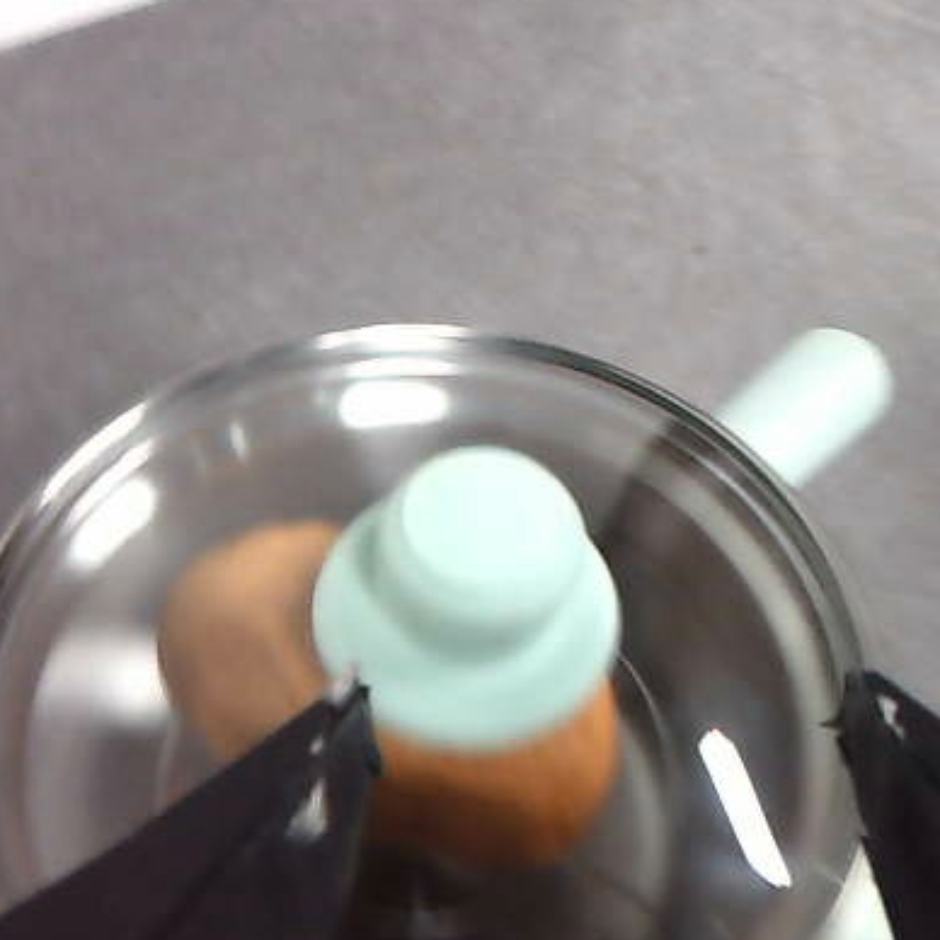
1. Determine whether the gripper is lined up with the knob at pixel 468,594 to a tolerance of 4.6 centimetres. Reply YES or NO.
YES
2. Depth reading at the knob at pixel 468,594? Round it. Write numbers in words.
sixteen centimetres
